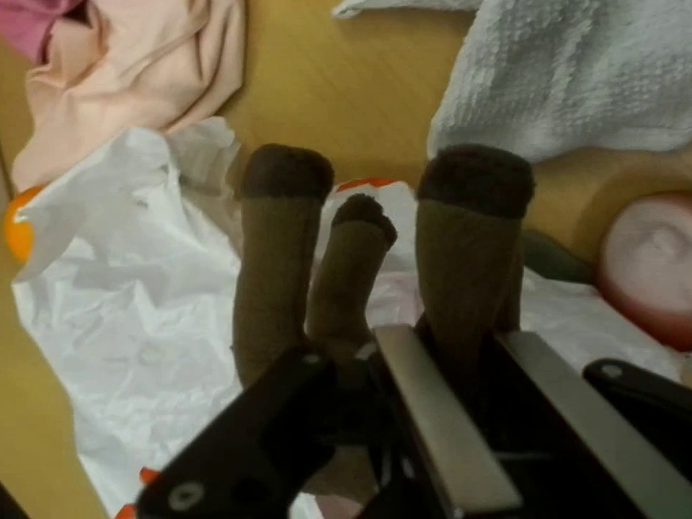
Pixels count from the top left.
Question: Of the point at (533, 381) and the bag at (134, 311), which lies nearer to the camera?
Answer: The point at (533, 381)

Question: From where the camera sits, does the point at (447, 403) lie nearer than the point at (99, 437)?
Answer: Yep

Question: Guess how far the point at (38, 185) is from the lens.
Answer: 434 millimeters

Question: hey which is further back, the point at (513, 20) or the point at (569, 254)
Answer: The point at (569, 254)

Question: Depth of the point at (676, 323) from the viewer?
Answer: 235 millimeters

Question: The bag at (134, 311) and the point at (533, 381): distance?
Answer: 257 millimeters

